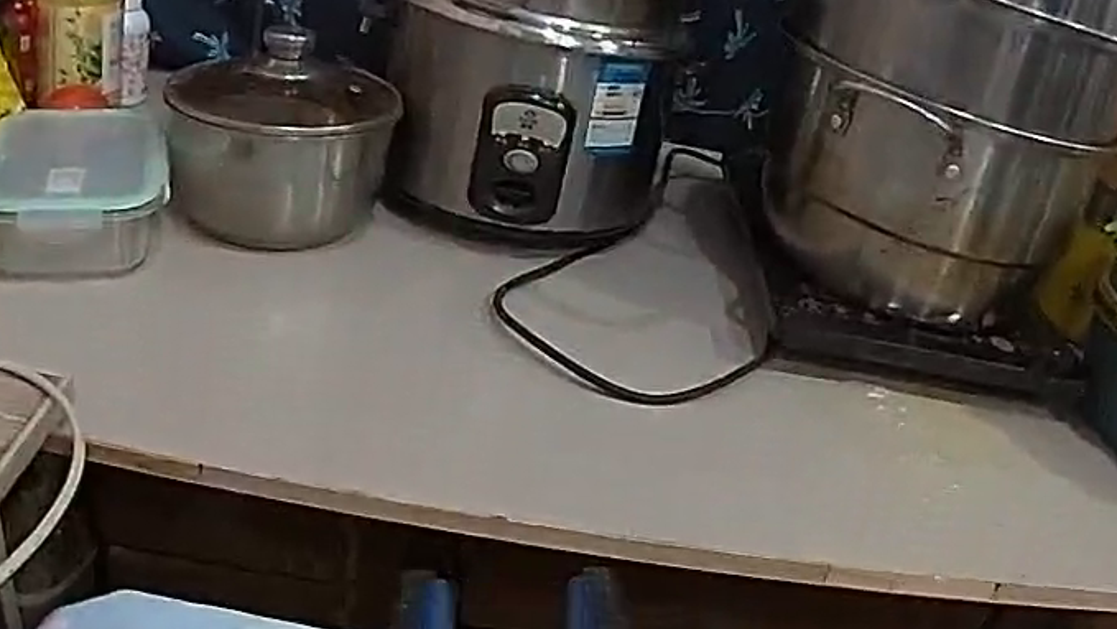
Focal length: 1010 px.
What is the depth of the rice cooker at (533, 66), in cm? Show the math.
Real span ≈ 22.4 cm
Edge pixels: (392, 51), (670, 81)
Apparent span = √((670 − 392)² + (81 − 51)²) = 280 px
Depth = focal length × real span ÷ apparent span = 1010 × 22.4 ÷ 280 = 80.8 cm
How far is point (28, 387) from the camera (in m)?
0.527
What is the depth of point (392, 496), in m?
0.548
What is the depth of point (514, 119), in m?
0.755
